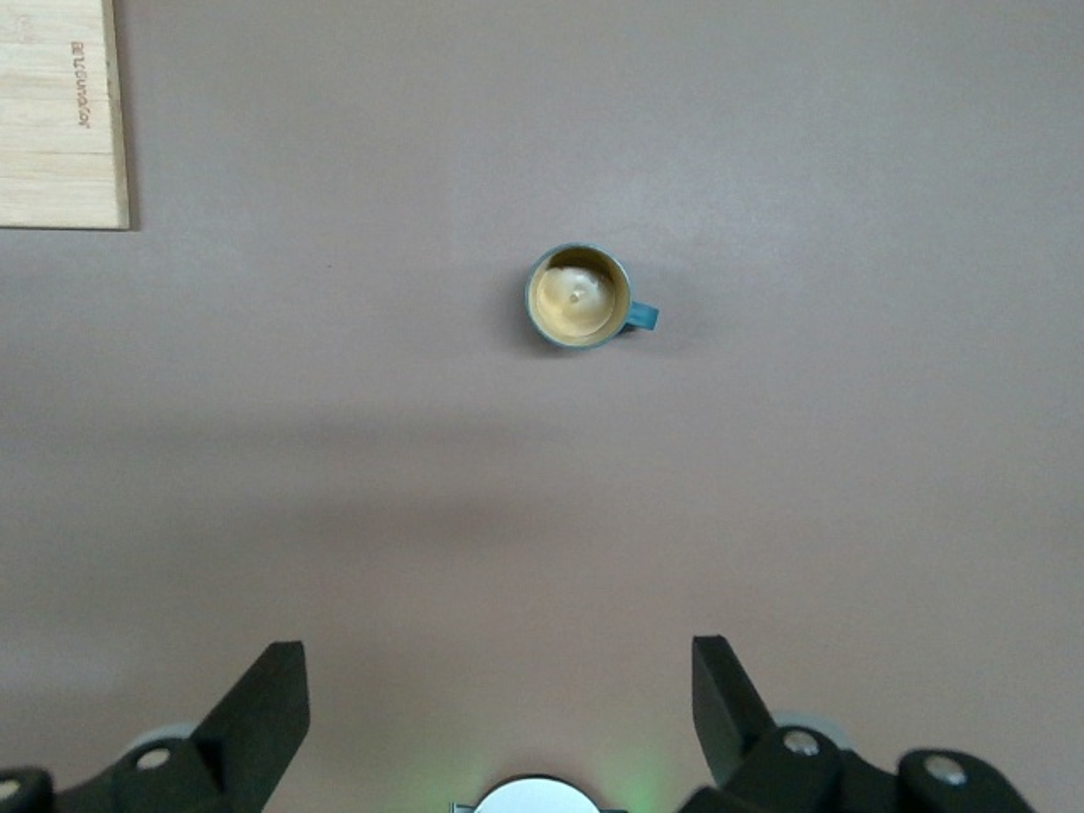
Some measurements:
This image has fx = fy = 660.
What would you say the width of the cup is?
~90 millimetres.
Tell me the distance from the camera to the cup.
~596 millimetres.
